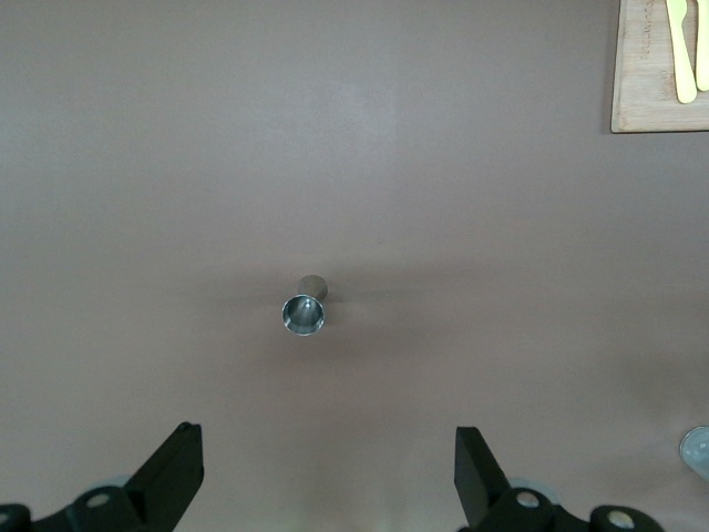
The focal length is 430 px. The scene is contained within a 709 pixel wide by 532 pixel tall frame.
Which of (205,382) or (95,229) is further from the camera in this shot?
(205,382)

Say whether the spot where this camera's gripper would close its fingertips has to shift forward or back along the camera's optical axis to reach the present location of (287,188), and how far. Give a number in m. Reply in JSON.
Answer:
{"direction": "forward", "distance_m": 0.400}

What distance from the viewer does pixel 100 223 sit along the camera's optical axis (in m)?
0.568

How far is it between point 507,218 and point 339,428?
388mm

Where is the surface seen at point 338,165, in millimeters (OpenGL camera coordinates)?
(-26, 137, -560)

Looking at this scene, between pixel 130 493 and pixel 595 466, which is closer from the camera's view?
pixel 130 493

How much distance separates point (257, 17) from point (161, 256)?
1.081 feet

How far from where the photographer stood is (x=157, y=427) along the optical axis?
63.5 cm

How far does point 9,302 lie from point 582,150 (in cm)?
80.4

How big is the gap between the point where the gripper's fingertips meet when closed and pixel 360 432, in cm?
51.4

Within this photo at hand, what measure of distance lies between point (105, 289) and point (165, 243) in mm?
110

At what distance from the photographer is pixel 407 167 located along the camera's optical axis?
56.2cm

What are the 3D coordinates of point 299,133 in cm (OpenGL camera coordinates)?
(-7.6, 17.6, -55.0)

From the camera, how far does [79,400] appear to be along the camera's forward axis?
0.623 metres

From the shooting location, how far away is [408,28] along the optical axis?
526mm

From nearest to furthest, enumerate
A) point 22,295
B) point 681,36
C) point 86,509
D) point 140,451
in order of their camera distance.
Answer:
point 86,509
point 681,36
point 22,295
point 140,451

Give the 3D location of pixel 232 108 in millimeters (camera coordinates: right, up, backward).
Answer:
(-160, 206, -541)

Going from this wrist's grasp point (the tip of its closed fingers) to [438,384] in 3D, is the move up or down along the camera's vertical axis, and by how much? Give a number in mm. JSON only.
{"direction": "down", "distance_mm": 104}

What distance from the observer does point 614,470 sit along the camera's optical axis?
0.668 m

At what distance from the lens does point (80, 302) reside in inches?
23.27

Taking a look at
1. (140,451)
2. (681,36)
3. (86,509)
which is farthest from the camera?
(140,451)

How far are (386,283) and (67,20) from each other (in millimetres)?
511

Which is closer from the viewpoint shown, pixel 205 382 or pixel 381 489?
pixel 205 382

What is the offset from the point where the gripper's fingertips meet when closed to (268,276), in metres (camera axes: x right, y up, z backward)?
(-0.113, 0.054, -0.425)

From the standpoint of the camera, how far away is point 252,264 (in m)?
0.586

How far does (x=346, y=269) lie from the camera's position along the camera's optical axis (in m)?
0.590

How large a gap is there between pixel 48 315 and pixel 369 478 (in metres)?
0.523
